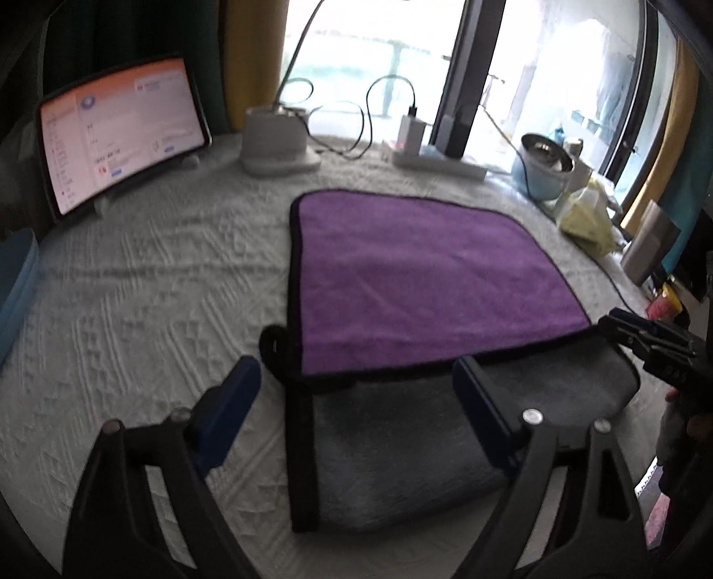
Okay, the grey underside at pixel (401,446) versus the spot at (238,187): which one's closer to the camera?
grey underside at pixel (401,446)

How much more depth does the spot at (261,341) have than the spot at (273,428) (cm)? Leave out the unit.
3.0

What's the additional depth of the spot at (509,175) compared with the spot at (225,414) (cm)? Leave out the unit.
41.5

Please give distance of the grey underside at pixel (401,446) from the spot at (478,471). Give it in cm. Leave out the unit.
4.7

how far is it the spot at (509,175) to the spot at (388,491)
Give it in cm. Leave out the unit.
61.2

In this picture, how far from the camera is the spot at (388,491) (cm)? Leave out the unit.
10.1

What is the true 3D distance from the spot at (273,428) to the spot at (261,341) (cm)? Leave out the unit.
5.2

